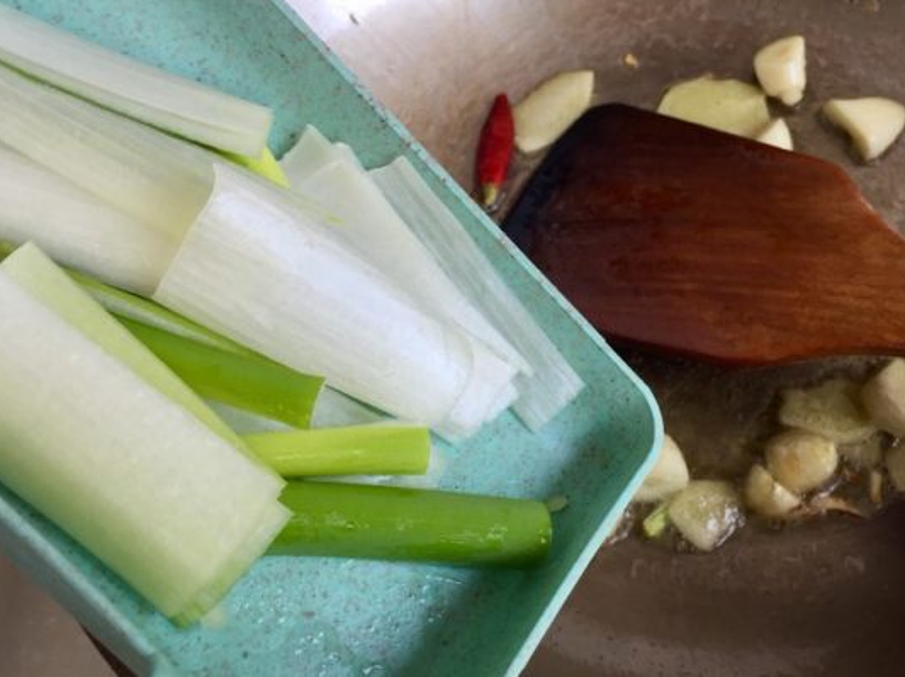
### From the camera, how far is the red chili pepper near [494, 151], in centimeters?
The red chili pepper near [494, 151] lies at roughly 65.9 centimeters from the camera.

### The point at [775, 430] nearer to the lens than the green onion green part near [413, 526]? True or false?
False

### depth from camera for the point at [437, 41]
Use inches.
The camera is separated from the point at [437, 41] by 26.8 inches.

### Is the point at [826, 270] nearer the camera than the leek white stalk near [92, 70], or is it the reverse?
Weighing the point at [826, 270] against the leek white stalk near [92, 70] for camera distance, the nearer is the leek white stalk near [92, 70].

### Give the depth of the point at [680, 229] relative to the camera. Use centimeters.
Along the camera's viewing axis, the point at [680, 229] is 60.5 centimeters out.

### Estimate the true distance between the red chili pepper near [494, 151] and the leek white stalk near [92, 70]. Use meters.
The 3D distance between the red chili pepper near [494, 151] and the leek white stalk near [92, 70] comes to 0.198 meters.

